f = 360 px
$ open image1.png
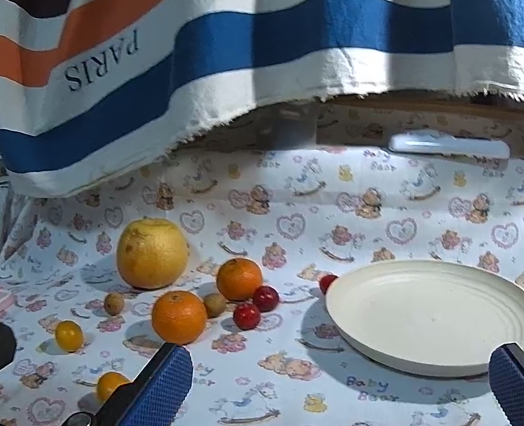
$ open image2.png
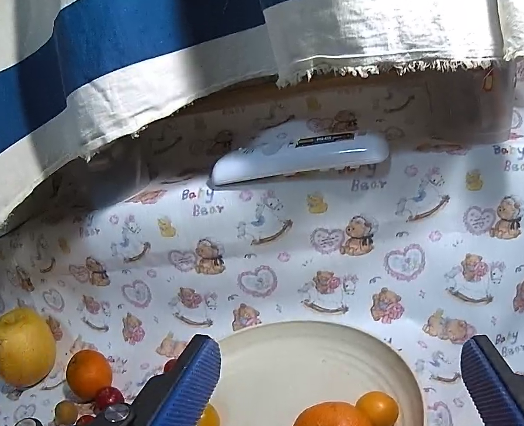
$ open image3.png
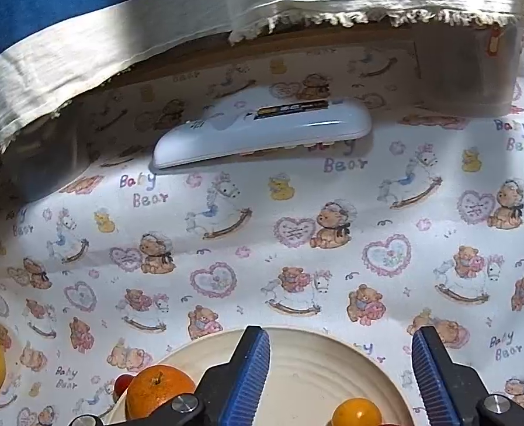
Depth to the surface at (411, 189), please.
9.0 inches.

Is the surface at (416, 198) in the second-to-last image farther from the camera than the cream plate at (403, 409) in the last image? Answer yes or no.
Yes.

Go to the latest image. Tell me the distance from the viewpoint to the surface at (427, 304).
9.6 inches.

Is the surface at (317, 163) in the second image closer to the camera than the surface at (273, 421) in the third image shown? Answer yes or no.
No.

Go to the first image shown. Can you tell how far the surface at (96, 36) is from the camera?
15.8 inches.

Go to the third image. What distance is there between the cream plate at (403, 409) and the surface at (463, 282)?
4.4 inches.

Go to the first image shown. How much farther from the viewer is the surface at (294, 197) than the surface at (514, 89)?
5.9 inches.

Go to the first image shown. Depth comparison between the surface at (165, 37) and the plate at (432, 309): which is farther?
The surface at (165, 37).

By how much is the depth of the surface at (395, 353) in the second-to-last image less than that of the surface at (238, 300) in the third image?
1.9 inches.

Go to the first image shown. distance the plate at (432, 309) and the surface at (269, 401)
7.1 inches.

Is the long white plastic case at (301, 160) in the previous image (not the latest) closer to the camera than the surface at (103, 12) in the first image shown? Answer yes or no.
Yes.

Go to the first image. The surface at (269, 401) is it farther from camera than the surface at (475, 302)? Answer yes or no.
No.

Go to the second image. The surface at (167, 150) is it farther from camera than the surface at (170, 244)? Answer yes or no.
Yes.

